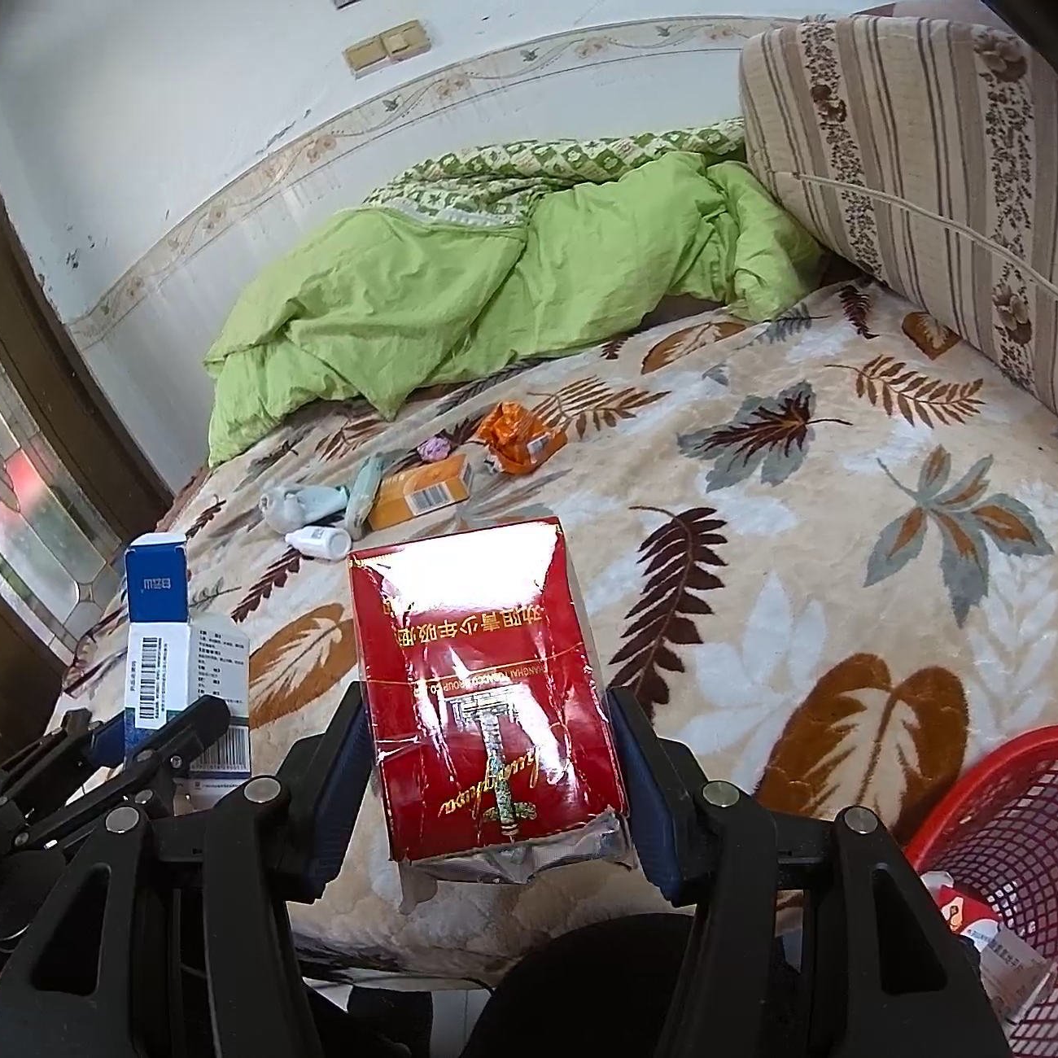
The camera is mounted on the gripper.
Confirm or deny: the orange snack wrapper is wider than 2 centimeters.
yep
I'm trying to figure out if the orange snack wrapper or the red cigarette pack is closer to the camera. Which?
The red cigarette pack sits closer.
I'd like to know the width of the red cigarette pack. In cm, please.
Looks like 5.1 centimeters.
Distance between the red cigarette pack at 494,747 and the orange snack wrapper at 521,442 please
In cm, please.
Roughly 34.8 centimeters in a straight line.
